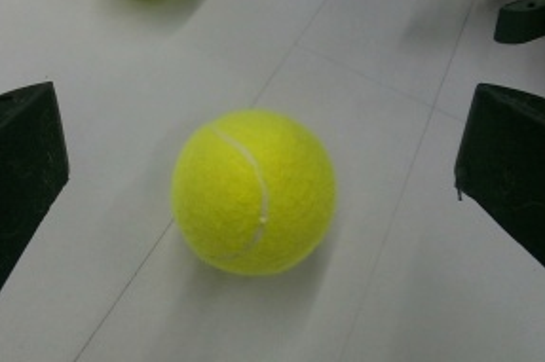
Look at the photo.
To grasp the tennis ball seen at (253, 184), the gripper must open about 6.1 cm.
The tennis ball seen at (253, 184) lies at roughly 14.0 cm from the camera.
